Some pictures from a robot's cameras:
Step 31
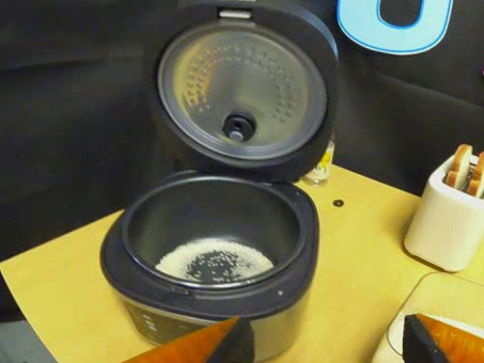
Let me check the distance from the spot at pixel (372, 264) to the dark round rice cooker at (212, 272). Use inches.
Looks like 10 in.

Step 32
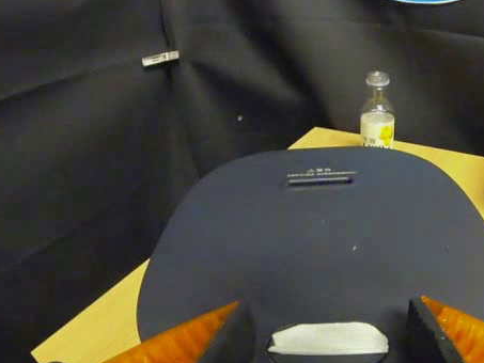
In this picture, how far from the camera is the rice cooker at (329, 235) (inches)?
Its depth is about 7 in.

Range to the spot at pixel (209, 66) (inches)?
33 in or so.

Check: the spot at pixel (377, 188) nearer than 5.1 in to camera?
Nope

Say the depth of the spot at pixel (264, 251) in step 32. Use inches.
7 in.

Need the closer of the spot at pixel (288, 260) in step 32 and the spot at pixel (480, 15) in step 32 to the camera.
The spot at pixel (288, 260) in step 32 sits closer.

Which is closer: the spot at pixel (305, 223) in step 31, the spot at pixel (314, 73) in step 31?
Pretty sure it's the spot at pixel (314, 73) in step 31.

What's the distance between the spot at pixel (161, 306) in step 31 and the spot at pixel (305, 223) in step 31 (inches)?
That's roughly 8 in.

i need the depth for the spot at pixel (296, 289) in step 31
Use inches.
12 in or so.

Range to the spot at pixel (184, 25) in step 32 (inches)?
32 in from the camera.

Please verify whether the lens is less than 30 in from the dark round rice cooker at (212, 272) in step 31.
Yep

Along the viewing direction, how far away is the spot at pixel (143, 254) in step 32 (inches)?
Estimated at 38 in.

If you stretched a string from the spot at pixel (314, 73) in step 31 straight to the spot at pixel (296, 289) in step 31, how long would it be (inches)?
10 in

